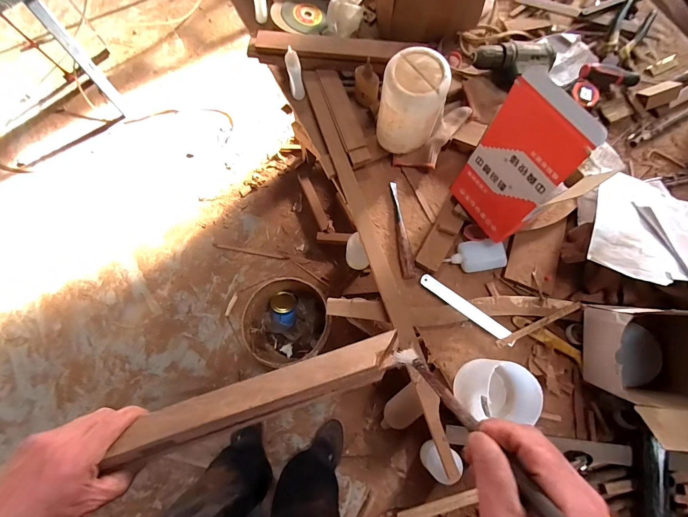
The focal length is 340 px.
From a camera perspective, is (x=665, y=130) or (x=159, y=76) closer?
(x=665, y=130)

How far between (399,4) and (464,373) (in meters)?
0.619

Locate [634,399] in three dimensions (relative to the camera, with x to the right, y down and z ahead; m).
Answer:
(0.361, 0.175, 0.423)

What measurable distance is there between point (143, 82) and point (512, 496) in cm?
187.2

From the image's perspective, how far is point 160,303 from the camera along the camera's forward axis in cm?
125.4

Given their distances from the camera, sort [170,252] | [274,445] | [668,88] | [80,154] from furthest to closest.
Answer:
[80,154], [170,252], [274,445], [668,88]

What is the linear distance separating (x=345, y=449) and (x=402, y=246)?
848mm

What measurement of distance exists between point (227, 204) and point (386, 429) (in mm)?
1021

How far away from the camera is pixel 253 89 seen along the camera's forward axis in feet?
4.766

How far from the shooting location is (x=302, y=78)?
637mm

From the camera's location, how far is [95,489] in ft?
1.018

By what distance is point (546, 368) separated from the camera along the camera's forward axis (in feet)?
1.679

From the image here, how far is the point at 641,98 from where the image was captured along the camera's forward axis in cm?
62.9

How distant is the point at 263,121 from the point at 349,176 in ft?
3.310

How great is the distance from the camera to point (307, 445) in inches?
44.66

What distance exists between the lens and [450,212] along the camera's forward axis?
1.913ft

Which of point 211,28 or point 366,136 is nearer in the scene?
point 366,136

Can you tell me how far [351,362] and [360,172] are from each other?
1.216 feet

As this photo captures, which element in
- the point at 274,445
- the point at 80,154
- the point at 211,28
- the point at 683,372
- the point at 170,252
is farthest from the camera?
the point at 211,28

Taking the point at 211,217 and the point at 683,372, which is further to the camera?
the point at 211,217

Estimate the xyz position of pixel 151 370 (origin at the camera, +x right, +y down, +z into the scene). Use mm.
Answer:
(-675, 392, 1195)

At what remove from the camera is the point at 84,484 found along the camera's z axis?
30.0 centimetres

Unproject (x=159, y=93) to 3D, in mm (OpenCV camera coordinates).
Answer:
(-813, -728, 1502)
